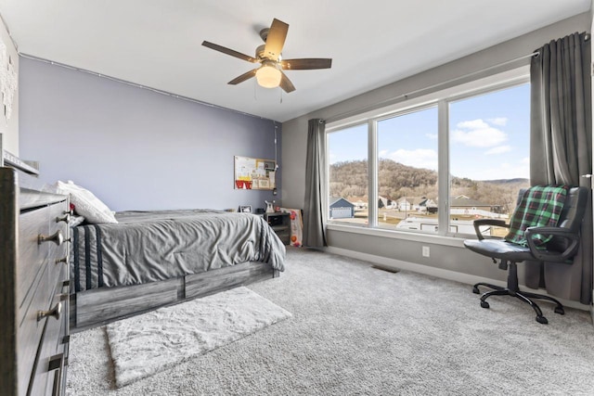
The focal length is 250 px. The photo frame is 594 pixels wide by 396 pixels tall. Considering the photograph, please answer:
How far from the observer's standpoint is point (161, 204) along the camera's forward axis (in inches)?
142

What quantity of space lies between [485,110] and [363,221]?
6.58 ft

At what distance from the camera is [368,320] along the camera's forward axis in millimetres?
1888

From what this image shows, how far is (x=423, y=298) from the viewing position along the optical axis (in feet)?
7.48

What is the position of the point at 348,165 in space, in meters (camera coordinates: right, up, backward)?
(0.85, 0.53, -4.06)

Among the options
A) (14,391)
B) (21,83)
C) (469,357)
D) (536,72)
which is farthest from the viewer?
(21,83)

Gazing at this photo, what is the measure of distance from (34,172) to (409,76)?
11.8 ft

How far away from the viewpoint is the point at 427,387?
1243 mm

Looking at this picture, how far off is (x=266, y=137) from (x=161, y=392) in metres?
4.26

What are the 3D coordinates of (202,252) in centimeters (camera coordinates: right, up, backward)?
(-86, -50, -226)

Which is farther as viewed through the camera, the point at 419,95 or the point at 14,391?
the point at 419,95

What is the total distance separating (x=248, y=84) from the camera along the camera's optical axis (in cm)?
337

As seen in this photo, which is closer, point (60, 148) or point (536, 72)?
point (536, 72)

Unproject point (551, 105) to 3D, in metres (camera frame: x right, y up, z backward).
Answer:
(2.16, 0.79, -2.10)

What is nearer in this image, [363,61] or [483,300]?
[483,300]

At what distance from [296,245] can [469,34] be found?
3.63 meters

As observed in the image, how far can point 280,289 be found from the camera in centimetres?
249

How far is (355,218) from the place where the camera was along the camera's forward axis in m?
3.95

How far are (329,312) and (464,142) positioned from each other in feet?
7.85

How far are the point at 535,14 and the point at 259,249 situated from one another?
10.8 feet

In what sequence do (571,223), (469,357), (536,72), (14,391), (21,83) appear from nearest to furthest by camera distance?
(14,391), (469,357), (571,223), (536,72), (21,83)

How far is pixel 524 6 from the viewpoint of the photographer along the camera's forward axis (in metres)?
2.02

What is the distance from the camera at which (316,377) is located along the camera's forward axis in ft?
4.30
